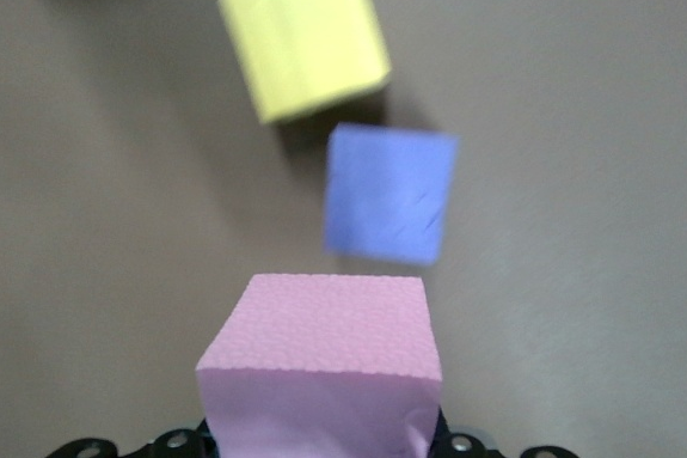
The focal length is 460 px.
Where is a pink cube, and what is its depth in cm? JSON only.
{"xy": [319, 373], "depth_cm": 11.5}
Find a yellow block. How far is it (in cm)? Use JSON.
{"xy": [301, 19], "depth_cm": 20.4}
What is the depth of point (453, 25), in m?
0.258
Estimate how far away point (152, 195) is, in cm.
29.5
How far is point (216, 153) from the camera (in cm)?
28.6
